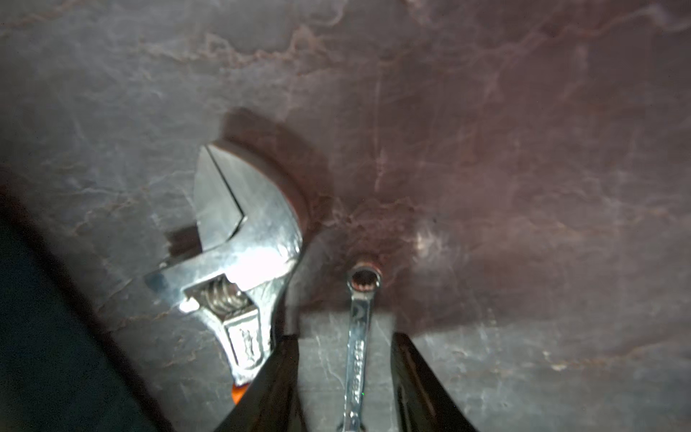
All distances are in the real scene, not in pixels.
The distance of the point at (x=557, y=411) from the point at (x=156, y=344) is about 18.9 cm.
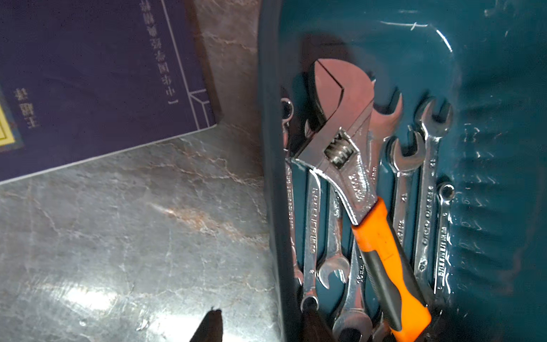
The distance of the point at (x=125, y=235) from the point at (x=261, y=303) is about 9.3 cm.
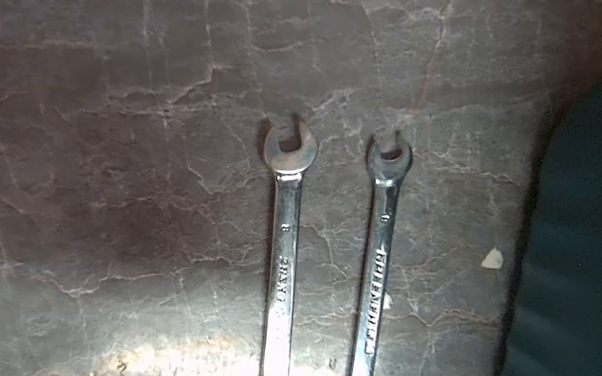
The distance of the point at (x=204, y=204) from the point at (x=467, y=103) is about 10.7 cm.
